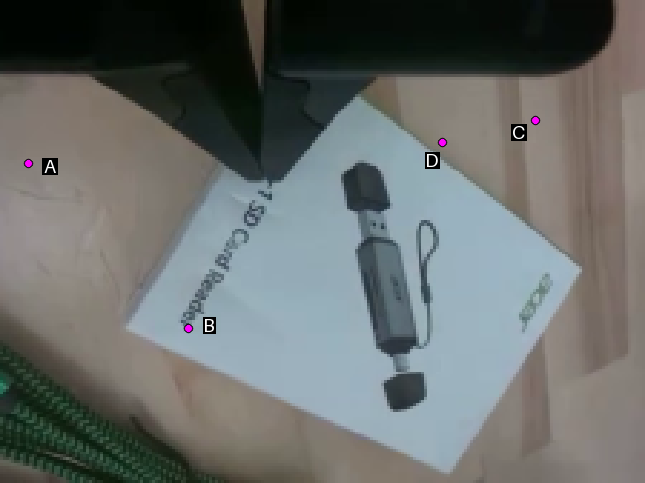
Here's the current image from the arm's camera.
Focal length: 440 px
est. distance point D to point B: 78 mm
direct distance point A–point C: 127 mm
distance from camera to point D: 113 mm
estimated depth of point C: 121 mm
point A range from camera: 91 mm
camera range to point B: 98 mm
